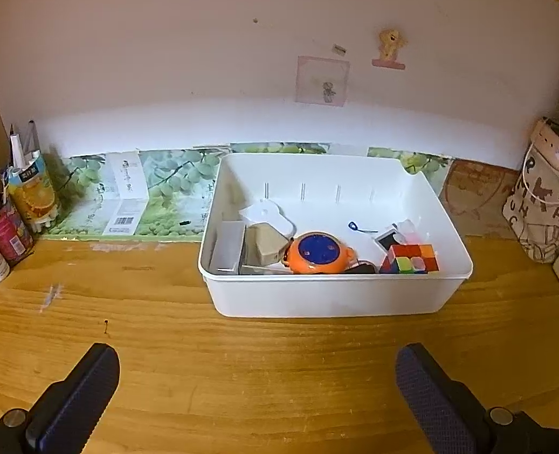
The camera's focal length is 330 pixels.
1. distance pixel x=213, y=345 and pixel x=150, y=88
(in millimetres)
362
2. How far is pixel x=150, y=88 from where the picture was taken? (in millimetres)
425
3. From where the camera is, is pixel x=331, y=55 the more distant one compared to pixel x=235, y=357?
yep
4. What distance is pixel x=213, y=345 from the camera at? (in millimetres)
350
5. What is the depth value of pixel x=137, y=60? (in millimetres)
396
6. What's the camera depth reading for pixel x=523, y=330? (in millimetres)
366
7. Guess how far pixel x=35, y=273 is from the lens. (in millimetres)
412
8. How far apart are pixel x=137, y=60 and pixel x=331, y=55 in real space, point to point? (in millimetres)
267
